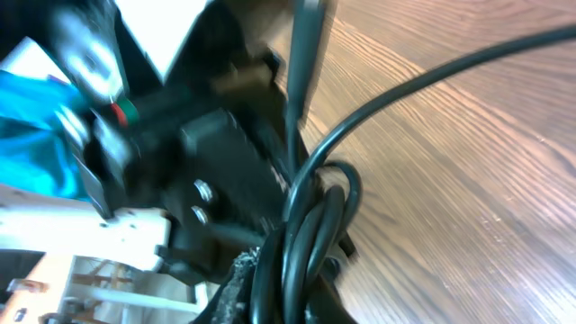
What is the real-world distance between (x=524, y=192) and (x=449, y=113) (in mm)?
125

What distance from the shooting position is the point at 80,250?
12.78 inches

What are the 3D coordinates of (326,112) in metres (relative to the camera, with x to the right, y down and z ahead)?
(0.073, -0.086, 0.525)

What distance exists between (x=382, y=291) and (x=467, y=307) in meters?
0.084

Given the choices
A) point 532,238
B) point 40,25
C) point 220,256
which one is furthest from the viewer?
point 220,256

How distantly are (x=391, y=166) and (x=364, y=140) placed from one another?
0.222ft

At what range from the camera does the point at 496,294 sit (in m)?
0.252

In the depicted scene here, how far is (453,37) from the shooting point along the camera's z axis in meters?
0.405

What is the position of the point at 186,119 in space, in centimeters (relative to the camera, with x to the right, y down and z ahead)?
(-3.4, -1.4, 10.1)

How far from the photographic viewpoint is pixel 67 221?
0.310 m

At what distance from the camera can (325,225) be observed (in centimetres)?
7.9

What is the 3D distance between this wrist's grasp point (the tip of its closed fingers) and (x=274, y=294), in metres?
0.028

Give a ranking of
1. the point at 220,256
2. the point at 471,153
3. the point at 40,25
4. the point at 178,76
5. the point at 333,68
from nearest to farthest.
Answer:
the point at 178,76
the point at 40,25
the point at 471,153
the point at 220,256
the point at 333,68

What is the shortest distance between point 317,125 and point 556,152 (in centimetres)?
32.7

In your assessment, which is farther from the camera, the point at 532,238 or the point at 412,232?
the point at 412,232

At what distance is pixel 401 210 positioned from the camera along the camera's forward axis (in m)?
0.346

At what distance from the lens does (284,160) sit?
0.114 meters

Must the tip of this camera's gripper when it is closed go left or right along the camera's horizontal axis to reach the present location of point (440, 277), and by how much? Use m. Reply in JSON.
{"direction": "right", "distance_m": 0.154}

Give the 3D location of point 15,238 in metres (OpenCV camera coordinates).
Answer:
(-0.279, 0.081, 0.300)

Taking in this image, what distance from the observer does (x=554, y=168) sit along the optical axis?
26.2cm

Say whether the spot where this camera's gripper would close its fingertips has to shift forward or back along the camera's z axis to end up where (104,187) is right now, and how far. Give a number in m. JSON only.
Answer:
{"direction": "forward", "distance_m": 0.018}

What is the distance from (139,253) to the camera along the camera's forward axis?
337 millimetres

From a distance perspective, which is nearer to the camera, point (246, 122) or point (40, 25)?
point (246, 122)

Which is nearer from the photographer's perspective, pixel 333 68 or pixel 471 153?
pixel 471 153

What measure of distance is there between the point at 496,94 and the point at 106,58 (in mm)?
378

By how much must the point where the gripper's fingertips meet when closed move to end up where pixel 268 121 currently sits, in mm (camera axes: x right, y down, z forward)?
(-7, -51, 22)

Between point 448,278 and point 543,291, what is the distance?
0.228 feet
